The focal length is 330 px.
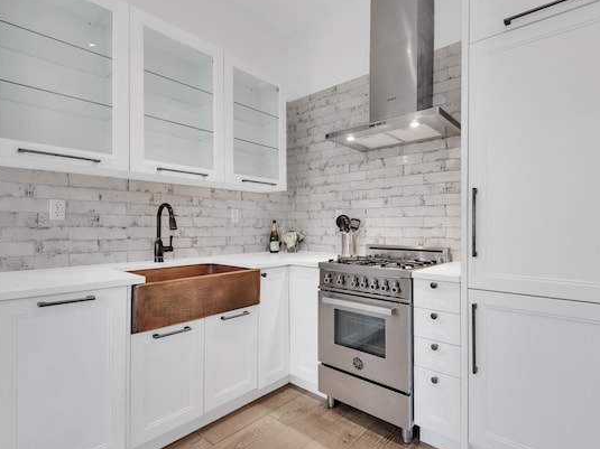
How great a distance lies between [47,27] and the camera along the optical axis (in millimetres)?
1678

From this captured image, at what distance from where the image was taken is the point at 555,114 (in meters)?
1.31

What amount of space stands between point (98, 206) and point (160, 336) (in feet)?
3.03

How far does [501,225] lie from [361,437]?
1390 millimetres

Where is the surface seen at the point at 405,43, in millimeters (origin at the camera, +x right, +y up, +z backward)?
(697, 1198, -2184)

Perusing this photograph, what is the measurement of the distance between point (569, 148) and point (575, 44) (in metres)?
0.40

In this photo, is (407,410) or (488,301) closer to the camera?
(488,301)

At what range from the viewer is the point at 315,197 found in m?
3.10

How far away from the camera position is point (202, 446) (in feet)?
5.95

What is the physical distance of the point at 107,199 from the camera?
2.10 m

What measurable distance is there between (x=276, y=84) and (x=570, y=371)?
2577mm

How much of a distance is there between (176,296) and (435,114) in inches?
67.8

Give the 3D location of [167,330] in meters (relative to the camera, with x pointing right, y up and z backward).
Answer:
(-0.69, -0.56, -1.75)

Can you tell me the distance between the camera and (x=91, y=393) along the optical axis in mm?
1487

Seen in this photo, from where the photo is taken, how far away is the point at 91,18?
1780 millimetres

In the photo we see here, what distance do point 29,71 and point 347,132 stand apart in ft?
5.66

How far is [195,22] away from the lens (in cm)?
252

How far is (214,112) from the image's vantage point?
2.31 meters

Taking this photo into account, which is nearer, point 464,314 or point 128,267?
point 464,314

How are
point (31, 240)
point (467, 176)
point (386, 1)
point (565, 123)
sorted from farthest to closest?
point (386, 1) > point (31, 240) > point (467, 176) > point (565, 123)

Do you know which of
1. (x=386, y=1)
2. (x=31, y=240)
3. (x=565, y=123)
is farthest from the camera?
(x=386, y=1)

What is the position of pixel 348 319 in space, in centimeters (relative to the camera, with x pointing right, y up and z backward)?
(31, -60, -210)

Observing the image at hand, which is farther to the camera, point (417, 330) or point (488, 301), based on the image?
point (417, 330)
